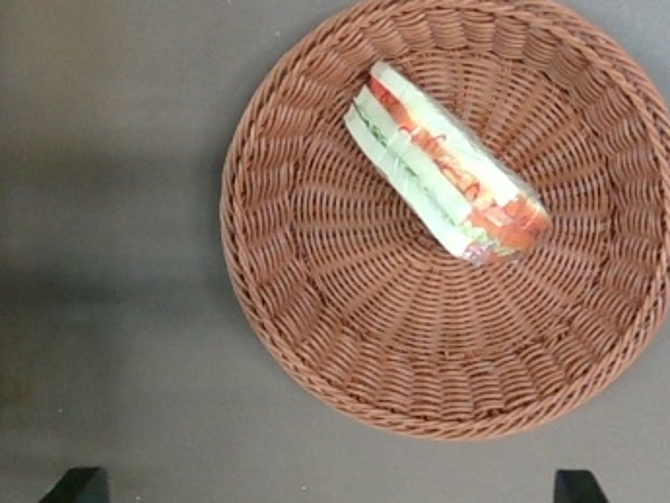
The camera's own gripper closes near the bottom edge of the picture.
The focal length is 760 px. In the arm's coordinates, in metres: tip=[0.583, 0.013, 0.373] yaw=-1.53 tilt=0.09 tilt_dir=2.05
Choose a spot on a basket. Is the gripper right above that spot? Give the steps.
Basket: pixel (424, 344)
Spot straight below the gripper: (418, 204)
Gap right in the picture ≈ 0.005 m
Gap up in the picture ≈ -0.099 m
Picture right, in the arm's axes = (cos(yaw), sin(yaw)) = (cos(-1.53), sin(-1.53)) = (0.041, -0.999)
Picture up, in the arm's axes = (-sin(yaw), cos(yaw)) = (0.999, 0.041)
Move = gap right * picture right + gap up * picture up = 0.005 * (0.041, -0.999) + (-0.099) * (0.999, 0.041) = (-0.099, -0.009) m
New position = tip + move = (0.583, 0.013) + (-0.099, -0.009) = (0.484, 0.004) m
Distance to move = sqrt((-0.099)^2 + (-0.009)^2) = 0.099 m
Lined up (within 0.02 m)? 0.099 >= 0.02, so no
